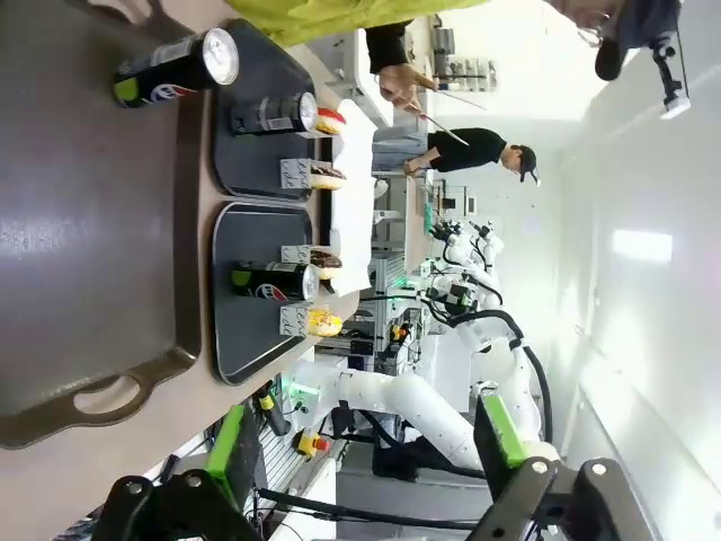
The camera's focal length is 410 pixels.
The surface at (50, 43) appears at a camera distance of 9.0 inches.
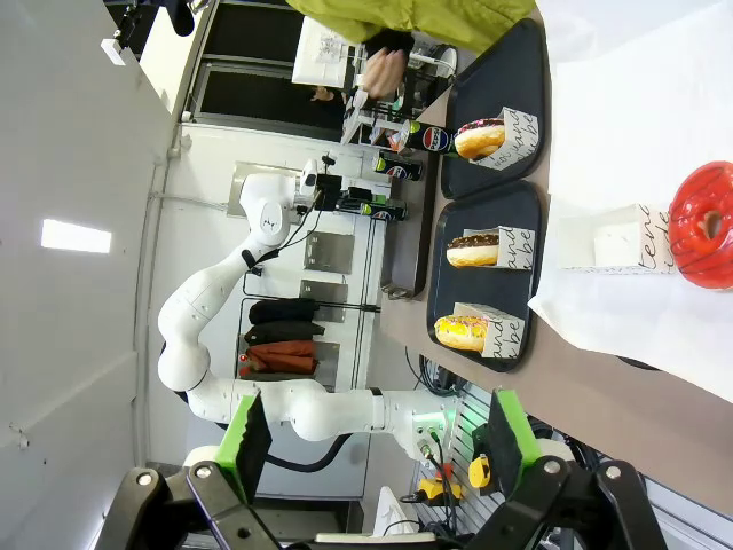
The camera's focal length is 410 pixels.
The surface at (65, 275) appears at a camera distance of 76.3 inches.
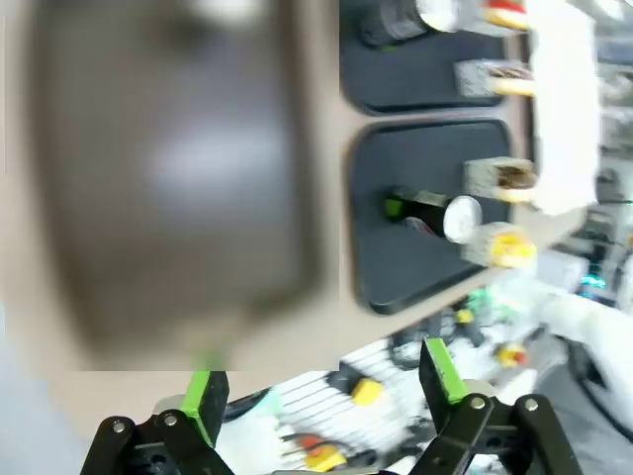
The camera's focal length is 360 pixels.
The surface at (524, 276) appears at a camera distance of 36.4 inches.
